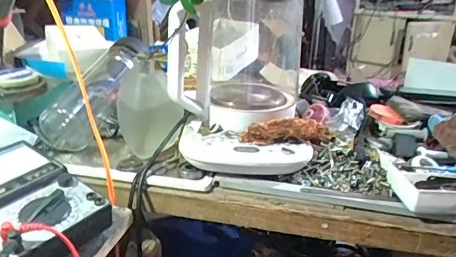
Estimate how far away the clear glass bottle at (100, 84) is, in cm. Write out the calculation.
Edges: (46, 144), (147, 46)
Actual size ≈ 21.2 cm
Size in pixels = √((147 - 46)² + (144 - 46)²) = 141 px
Focal length ≈ 420 px
Distance from the camera = focal length · actual size / size in pixels = 420 · 21.2 / 141 = 63.1 cm
